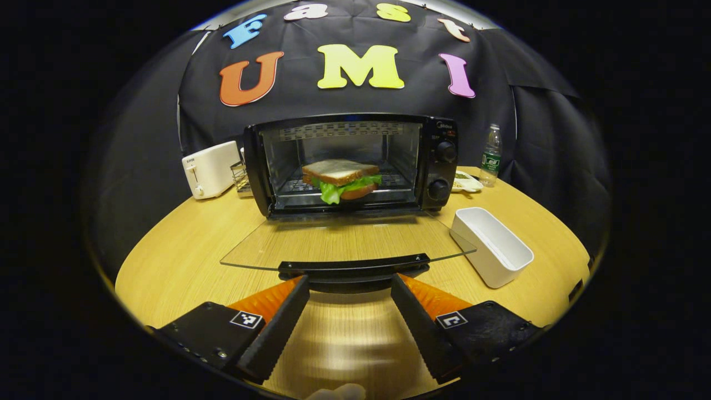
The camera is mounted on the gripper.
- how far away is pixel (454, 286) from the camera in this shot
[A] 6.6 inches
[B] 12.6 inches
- A
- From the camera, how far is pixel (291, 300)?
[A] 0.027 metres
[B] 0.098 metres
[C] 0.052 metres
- B
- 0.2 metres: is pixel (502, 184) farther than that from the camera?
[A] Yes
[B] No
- A
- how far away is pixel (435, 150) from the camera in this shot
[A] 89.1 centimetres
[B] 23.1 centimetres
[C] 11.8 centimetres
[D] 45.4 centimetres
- B
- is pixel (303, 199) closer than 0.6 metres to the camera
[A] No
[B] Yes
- B
